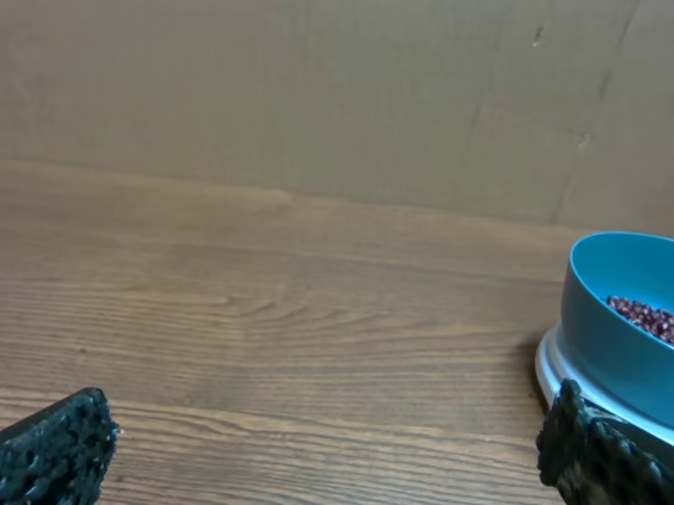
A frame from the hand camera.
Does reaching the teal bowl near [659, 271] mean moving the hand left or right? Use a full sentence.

The side of the gripper that the teal bowl near [659, 271] is on is the right.

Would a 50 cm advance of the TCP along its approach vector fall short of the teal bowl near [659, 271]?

No

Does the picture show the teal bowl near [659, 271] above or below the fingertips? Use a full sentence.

The teal bowl near [659, 271] appears above the fingertips in the picture.

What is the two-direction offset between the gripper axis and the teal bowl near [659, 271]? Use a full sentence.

The in-plane displacement from the gripper axis to the teal bowl near [659, 271] amounts to 26.3 cm to the right and 10.3 cm down.

